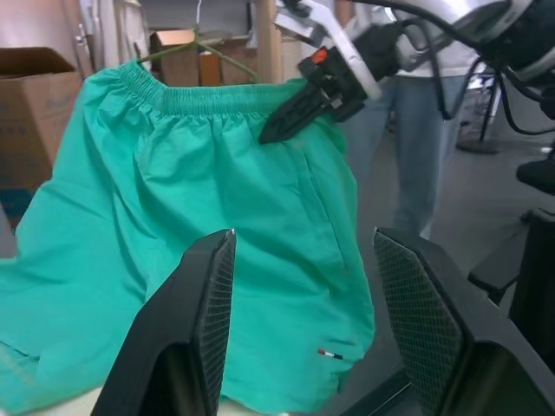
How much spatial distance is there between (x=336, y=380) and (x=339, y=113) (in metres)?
0.228

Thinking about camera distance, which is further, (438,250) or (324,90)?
(324,90)

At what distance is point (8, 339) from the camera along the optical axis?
0.884 feet

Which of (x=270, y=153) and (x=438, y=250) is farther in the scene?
(x=270, y=153)

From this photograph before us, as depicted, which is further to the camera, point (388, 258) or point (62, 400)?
point (62, 400)

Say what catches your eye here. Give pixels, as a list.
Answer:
- cardboard box (30, 103)

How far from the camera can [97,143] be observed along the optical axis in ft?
1.077

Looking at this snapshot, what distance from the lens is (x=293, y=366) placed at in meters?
0.285

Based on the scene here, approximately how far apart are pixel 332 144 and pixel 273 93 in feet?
0.251

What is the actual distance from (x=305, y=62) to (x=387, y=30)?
71 mm

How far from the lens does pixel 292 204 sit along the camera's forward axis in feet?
1.124

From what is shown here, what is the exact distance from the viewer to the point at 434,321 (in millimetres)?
69

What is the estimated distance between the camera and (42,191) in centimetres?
31.8

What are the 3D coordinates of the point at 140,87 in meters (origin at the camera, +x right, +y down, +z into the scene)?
(-0.137, -0.124, 0.339)

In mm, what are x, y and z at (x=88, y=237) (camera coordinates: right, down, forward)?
(-182, 25, 326)

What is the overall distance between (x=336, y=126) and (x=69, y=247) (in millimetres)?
276

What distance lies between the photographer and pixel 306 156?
0.332 meters

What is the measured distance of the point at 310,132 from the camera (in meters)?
0.329
